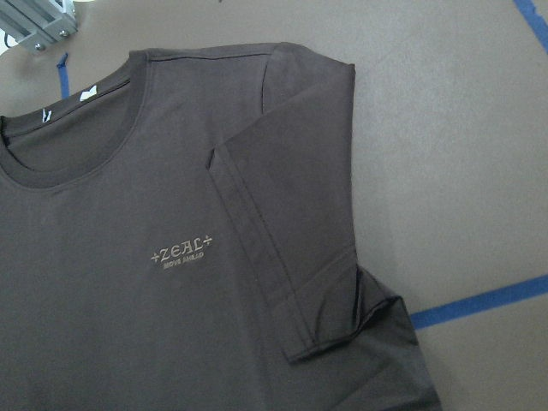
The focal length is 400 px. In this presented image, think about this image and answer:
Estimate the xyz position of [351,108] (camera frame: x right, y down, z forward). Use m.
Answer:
(0.058, -0.073, 0.301)

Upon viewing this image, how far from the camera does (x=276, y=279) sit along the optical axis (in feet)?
0.921

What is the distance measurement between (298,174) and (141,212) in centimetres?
13.9

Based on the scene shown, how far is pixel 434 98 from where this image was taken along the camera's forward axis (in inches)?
11.19

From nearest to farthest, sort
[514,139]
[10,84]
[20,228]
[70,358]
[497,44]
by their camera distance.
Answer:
[514,139], [497,44], [70,358], [20,228], [10,84]

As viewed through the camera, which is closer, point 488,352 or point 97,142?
point 488,352

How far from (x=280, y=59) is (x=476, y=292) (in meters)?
0.231

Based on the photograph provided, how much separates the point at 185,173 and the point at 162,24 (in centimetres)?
16.9

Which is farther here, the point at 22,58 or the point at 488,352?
the point at 22,58

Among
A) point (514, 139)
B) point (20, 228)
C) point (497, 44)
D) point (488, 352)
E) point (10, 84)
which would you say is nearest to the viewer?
point (488, 352)

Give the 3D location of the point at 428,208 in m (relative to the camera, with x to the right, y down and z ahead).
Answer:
(0.102, 0.003, 0.264)

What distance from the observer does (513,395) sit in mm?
221

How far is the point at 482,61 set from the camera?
28.1cm

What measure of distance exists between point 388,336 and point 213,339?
0.121 m

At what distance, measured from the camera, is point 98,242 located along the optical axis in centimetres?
34.0

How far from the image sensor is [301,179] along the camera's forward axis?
294mm

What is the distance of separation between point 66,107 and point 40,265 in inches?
6.28

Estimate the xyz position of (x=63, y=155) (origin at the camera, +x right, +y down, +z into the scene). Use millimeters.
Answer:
(-205, -47, 384)

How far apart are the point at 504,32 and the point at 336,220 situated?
181 millimetres

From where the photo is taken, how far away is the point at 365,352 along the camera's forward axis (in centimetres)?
25.0

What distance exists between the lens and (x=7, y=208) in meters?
0.386

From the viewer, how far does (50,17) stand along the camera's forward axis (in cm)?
40.3

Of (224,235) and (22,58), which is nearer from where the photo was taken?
(224,235)
